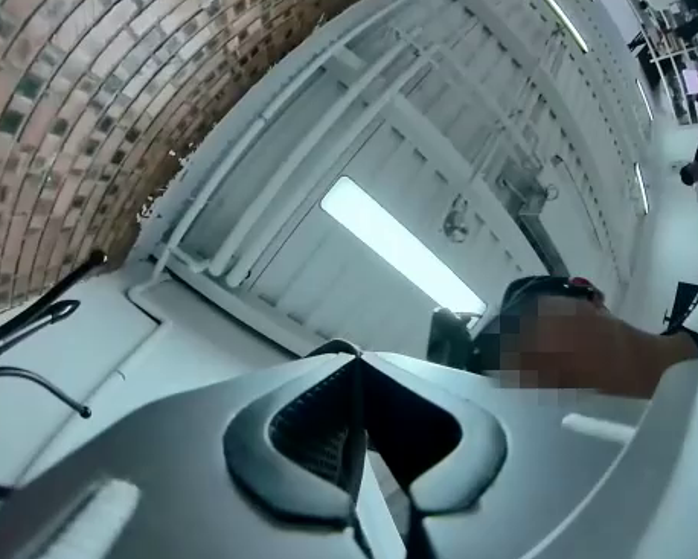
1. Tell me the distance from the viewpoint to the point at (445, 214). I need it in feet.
5.3 feet
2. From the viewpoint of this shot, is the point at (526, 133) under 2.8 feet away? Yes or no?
no
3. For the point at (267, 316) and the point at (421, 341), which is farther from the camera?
the point at (421, 341)
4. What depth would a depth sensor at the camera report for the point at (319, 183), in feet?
4.5 feet
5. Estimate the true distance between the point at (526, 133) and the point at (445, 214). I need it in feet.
4.4 feet
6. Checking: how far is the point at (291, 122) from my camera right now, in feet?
4.1 feet
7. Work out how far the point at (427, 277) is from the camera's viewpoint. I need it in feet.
4.0 feet
